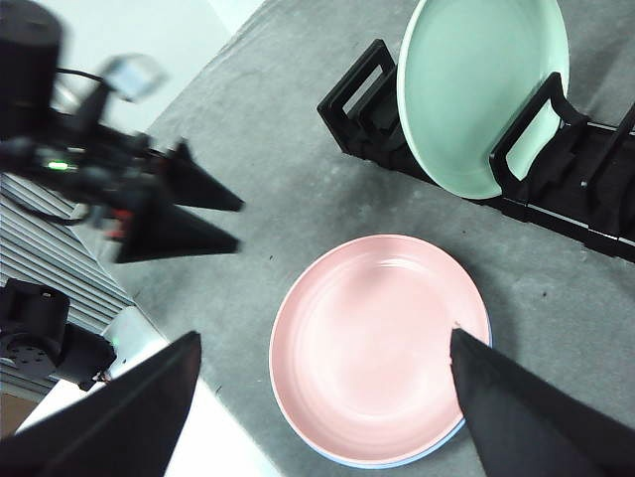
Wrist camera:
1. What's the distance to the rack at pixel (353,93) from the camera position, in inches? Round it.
21 inches.
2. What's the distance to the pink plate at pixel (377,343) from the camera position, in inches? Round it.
16 inches.
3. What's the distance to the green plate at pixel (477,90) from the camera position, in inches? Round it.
16 inches.
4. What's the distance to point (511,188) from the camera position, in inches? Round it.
16 inches.
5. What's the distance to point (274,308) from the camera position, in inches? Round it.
20 inches.
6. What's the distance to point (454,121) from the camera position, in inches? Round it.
16 inches.
